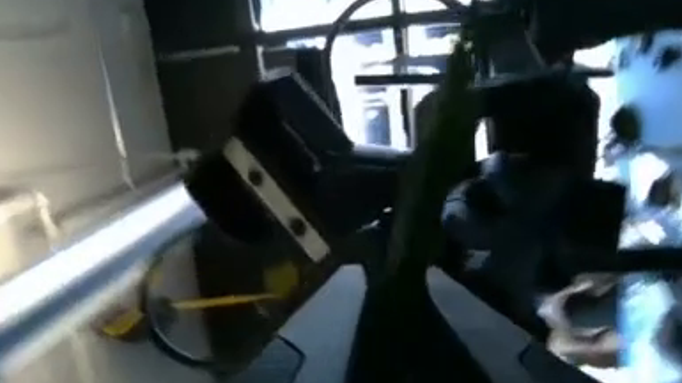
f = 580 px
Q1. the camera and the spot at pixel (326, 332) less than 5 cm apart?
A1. No.

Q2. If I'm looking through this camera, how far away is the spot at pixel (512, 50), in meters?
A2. 0.375 m.

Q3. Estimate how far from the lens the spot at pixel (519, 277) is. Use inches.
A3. 6.7 in.

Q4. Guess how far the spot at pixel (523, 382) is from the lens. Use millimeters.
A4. 62 mm.

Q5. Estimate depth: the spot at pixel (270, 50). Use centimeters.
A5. 322.1 cm.

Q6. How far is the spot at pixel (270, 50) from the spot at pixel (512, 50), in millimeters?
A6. 2975 mm.

